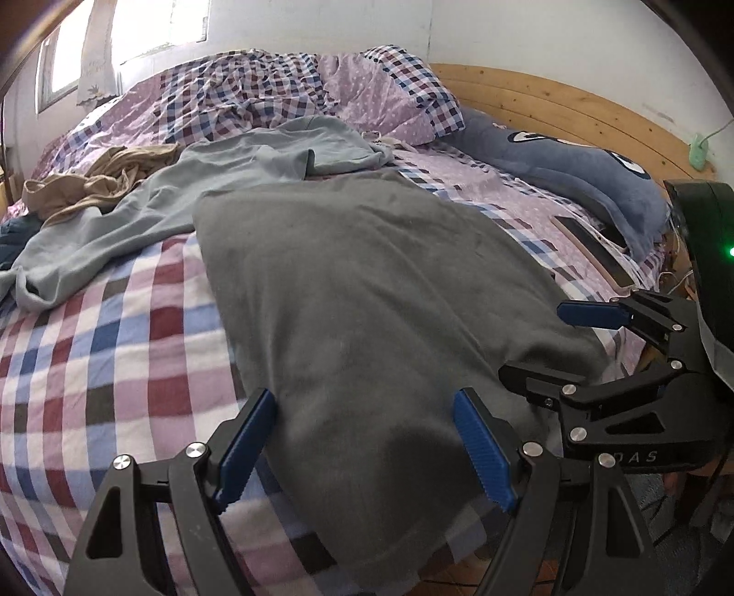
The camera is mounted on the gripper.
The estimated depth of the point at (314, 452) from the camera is 99mm.
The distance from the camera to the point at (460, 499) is 100mm.
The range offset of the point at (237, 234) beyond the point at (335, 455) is 63mm.
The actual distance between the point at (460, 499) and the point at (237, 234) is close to 189mm.
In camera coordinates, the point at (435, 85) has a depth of 607mm.
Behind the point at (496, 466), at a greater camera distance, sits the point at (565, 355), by 86mm.
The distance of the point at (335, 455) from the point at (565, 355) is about 161mm.
